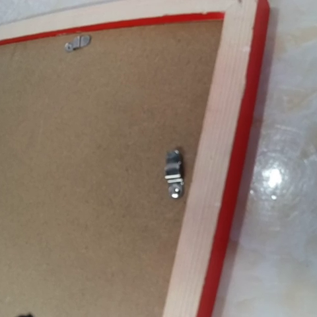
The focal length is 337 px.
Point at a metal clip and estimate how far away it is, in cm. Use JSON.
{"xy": [173, 173], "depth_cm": 16.2}
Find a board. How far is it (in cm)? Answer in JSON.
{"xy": [72, 165], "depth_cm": 19.7}
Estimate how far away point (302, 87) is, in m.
0.152
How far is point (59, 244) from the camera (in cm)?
19.1
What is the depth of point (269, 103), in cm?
15.8
